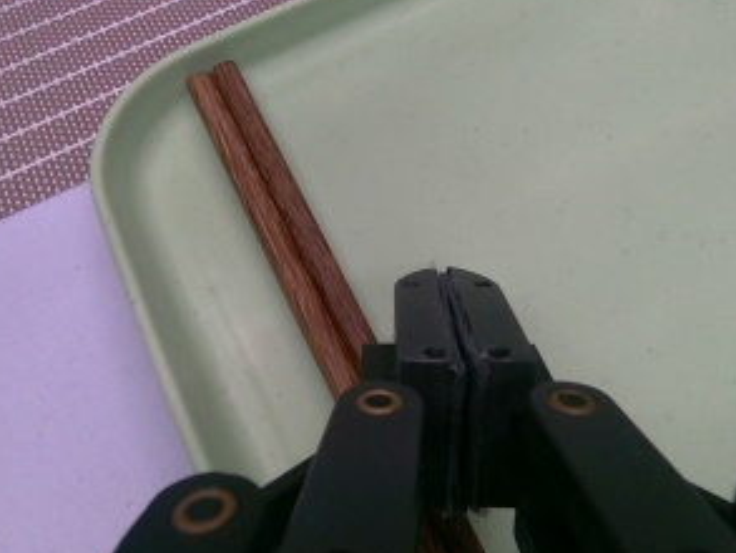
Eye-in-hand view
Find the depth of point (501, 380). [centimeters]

roughly 7.3cm

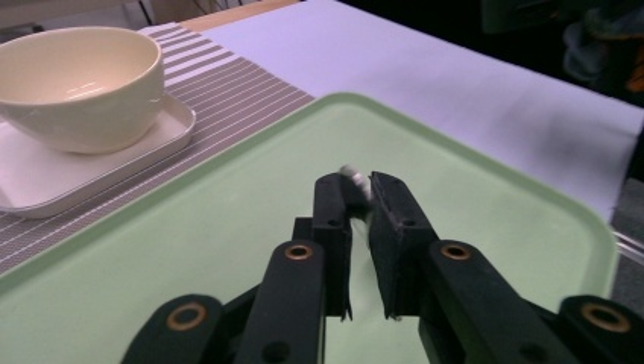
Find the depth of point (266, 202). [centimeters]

roughly 24.7cm

